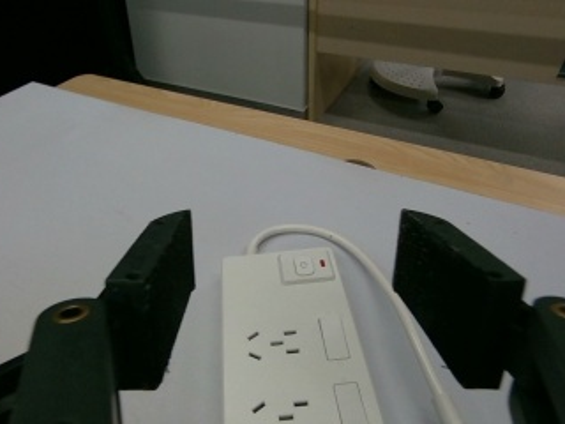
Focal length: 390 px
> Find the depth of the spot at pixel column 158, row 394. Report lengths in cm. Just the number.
23.7
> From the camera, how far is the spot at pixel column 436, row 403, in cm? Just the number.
21.3
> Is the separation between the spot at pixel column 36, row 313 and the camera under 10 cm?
no
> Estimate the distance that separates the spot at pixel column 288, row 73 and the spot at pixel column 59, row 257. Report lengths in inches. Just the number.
53.0
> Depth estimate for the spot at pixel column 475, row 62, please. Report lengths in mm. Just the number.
1253
